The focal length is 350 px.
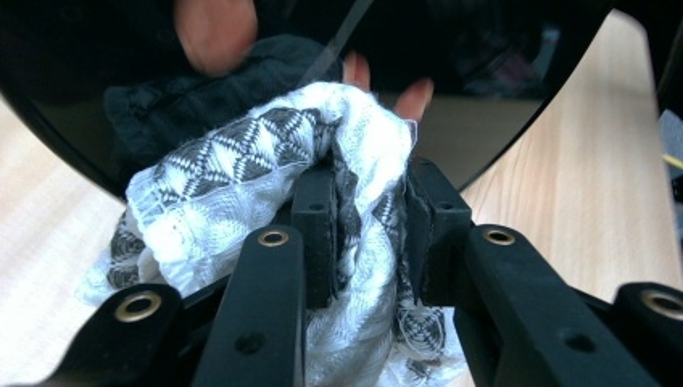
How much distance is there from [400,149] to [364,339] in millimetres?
49

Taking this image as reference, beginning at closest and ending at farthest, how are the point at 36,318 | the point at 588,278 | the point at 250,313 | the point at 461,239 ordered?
the point at 250,313
the point at 461,239
the point at 36,318
the point at 588,278

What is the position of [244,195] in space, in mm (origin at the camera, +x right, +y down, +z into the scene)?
(-23, 0, 84)

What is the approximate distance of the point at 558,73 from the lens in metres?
0.136

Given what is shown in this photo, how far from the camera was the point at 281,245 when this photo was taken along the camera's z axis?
7.1cm

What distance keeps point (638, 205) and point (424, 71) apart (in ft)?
0.669

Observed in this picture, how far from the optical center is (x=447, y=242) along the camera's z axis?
80 mm

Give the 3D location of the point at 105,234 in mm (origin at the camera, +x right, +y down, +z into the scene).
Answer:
(-104, 18, 154)

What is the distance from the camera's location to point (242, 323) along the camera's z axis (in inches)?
2.09

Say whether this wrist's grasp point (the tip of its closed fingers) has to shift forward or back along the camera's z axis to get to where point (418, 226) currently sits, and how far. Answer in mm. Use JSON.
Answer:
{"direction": "back", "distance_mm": 22}

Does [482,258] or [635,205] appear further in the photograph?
[635,205]

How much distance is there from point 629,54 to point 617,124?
0.114 m

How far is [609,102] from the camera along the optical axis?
0.916 ft

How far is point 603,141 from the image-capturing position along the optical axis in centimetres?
25.3

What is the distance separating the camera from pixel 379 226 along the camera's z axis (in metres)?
0.088

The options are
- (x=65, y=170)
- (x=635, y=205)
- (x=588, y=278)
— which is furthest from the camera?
(x=635, y=205)

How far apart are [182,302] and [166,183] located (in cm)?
3.0

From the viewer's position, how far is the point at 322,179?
90mm

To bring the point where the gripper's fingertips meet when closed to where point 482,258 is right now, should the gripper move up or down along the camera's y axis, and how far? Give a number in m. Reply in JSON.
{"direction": "down", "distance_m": 0.017}

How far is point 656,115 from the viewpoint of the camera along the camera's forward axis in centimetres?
28.3

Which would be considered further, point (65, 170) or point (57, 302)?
point (65, 170)

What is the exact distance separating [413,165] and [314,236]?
0.038 meters

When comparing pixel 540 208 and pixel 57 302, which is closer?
pixel 57 302

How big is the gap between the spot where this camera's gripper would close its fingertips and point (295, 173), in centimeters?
2.4

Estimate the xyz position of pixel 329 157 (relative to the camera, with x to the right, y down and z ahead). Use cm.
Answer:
(-0.3, -1.0, 9.6)

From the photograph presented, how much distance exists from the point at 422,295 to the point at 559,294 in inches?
1.25

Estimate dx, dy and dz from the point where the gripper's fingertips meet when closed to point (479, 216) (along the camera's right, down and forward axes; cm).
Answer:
(7.3, 1.8, 8.9)
